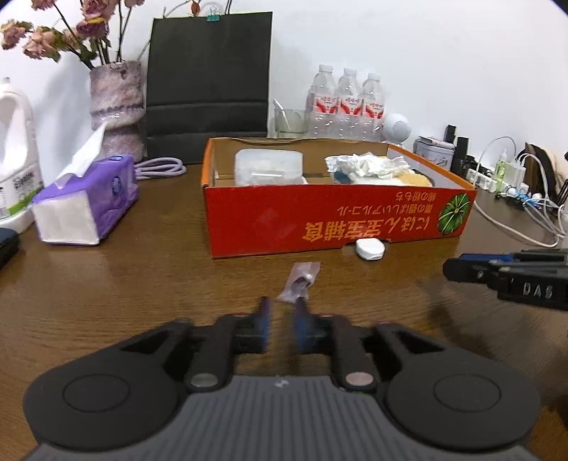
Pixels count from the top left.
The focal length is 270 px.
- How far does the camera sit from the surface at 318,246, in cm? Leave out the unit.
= 26.2
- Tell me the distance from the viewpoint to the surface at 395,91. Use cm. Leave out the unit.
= 60.5
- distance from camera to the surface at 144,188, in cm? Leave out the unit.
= 39.5
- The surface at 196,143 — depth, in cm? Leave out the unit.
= 50.1
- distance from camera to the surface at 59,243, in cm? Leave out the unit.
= 23.8
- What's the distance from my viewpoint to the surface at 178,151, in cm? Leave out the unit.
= 50.0
